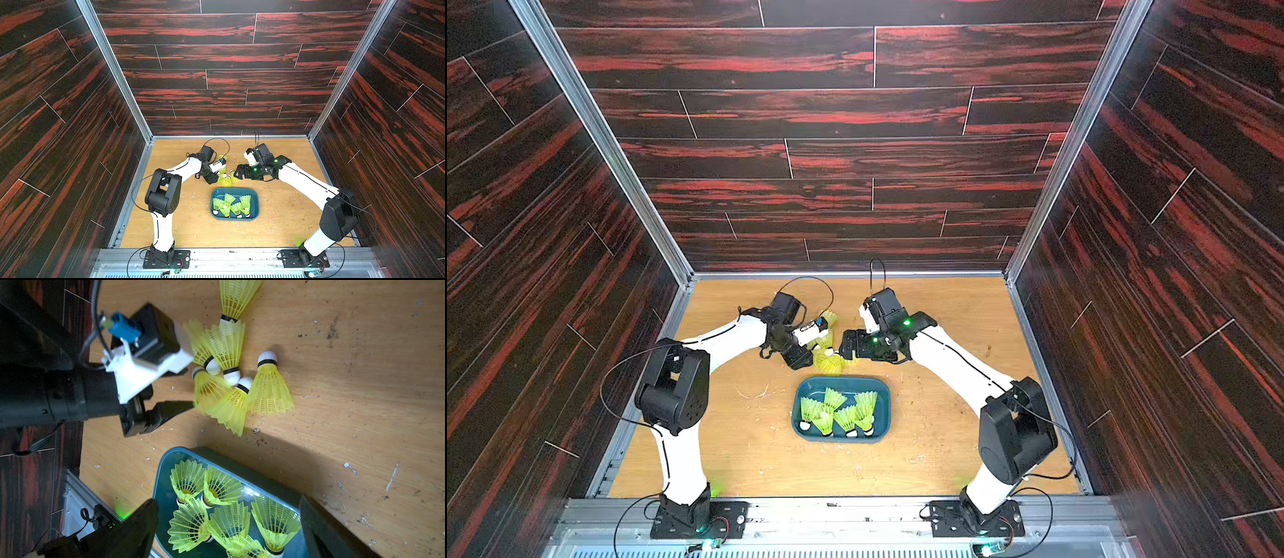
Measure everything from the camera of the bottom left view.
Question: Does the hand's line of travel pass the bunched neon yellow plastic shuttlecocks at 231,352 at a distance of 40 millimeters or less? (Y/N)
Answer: N

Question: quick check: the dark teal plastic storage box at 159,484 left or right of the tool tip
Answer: left

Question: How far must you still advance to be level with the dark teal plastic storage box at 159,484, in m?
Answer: 0.119 meters

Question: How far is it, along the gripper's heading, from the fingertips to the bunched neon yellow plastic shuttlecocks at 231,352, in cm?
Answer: 18.5 centimeters

